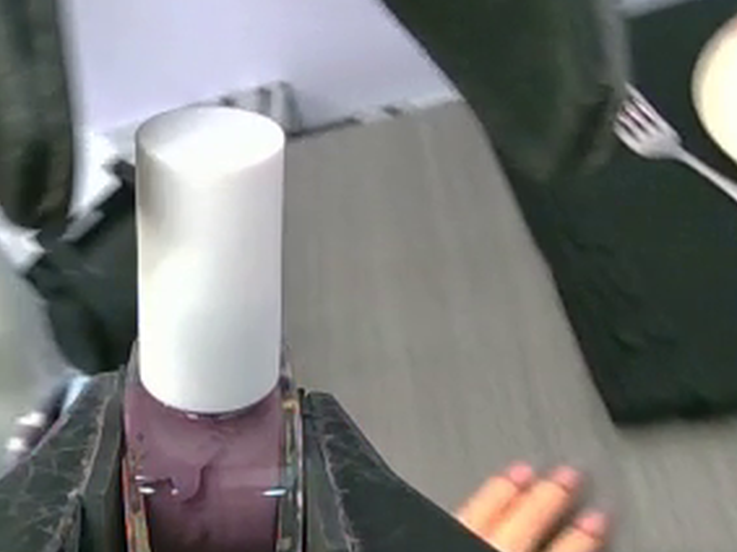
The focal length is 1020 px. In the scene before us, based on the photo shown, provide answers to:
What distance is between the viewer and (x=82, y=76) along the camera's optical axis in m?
0.767

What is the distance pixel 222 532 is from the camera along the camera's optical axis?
11.0 centimetres

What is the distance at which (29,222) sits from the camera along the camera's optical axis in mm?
96

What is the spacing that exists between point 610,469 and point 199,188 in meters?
0.396

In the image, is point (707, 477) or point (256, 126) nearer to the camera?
point (256, 126)

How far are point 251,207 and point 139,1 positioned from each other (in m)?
0.676

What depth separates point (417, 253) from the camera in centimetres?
60.3

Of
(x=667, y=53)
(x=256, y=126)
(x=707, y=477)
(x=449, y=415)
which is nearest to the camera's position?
(x=256, y=126)

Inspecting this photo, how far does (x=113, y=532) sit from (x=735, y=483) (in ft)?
1.278

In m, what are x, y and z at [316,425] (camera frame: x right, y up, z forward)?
(-0.007, -0.018, 0.124)

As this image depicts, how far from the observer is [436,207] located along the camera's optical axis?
24.75 inches

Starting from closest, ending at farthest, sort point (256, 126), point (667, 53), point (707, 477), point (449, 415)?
1. point (256, 126)
2. point (707, 477)
3. point (449, 415)
4. point (667, 53)

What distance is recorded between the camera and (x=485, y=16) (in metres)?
0.130

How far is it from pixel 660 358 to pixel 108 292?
0.250 m

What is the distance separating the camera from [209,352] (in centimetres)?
10.6

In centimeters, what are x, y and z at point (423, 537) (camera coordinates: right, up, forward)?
(0.5, -2.3, 9.0)

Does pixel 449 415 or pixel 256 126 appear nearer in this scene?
pixel 256 126

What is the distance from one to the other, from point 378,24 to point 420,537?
2.261ft

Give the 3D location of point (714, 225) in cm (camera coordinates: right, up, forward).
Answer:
(17.3, 2.5, 53.9)

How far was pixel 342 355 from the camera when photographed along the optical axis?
1.832ft

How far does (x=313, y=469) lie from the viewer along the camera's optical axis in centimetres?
11.1

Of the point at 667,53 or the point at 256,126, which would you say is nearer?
the point at 256,126

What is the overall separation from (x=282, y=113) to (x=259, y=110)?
18mm
